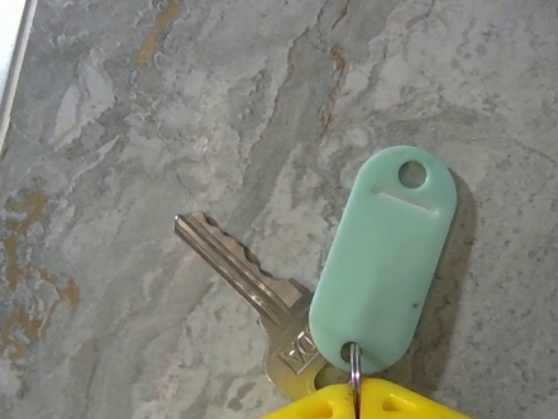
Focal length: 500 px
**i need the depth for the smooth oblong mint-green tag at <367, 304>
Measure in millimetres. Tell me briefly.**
104 millimeters.

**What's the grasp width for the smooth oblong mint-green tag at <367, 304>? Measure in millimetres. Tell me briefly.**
22 millimeters wide.

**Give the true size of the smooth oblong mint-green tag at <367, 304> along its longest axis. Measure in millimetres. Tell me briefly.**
About 49 millimeters, I think.

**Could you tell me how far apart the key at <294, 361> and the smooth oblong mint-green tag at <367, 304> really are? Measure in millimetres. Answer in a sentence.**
They're about 20 millimeters apart.

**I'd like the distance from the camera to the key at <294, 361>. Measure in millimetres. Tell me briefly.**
Roughly 104 millimeters.

